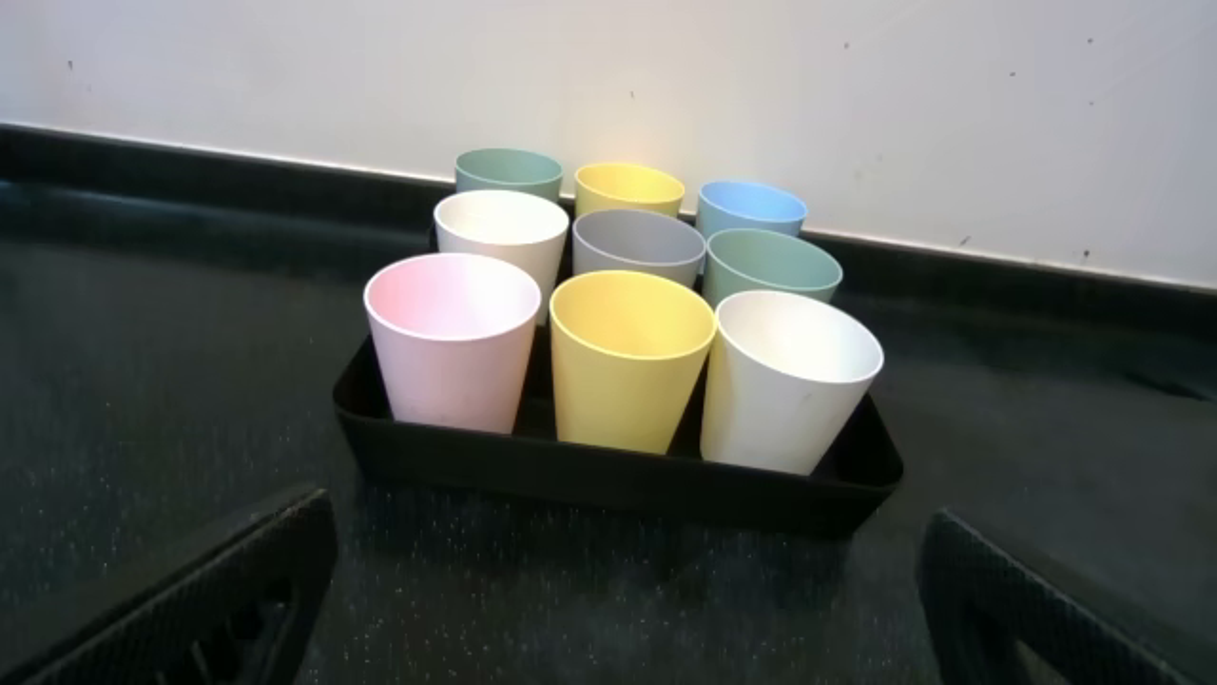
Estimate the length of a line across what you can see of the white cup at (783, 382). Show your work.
Real span: about 6.5 cm
Edges: (710, 371), (862, 394)
Span in pixels = sqrt((862 - 710)^2 + (394 - 371)^2) = 154 px
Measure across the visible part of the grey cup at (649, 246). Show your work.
Real span: about 7.7 cm
Edges: (575, 237), (704, 253)
Span in pixels = sqrt((704 - 575)^2 + (253 - 237)^2) = 130 px
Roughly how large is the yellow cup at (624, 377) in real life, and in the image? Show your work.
Real span: about 8.8 cm
Edges: (615, 445), (638, 272)
Span in pixels = sqrt((638 - 615)^2 + (445 - 272)^2) = 175 px
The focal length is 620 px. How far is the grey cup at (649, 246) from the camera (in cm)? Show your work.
Distance from the camera = focal length * real span / span in pixels = 620 * 7.7 / 130 = 36.7 cm
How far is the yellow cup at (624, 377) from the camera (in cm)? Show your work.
Distance from the camera = focal length * real span / span in pixels = 620 * 8.8 / 175 = 31.2 cm
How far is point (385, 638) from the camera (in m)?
0.230
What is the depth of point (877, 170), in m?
0.483
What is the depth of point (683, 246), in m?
0.372
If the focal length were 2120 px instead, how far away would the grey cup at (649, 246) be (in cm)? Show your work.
Distance from the camera = focal length * real span / span in pixels = 2120 * 7.7 / 130 = 125.6 cm
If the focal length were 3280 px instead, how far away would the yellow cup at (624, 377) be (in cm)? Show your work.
Distance from the camera = focal length * real span / span in pixels = 3280 * 8.8 / 175 = 164.9 cm
